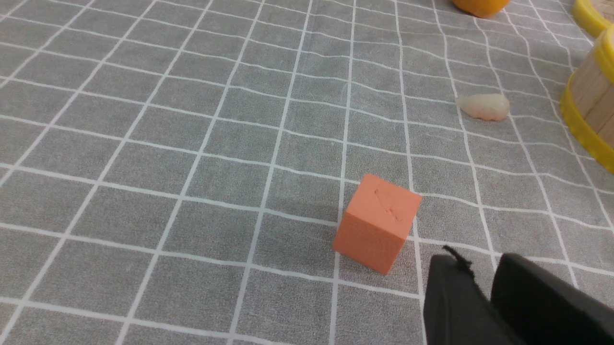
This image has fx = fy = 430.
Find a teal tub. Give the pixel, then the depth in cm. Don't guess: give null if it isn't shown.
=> null
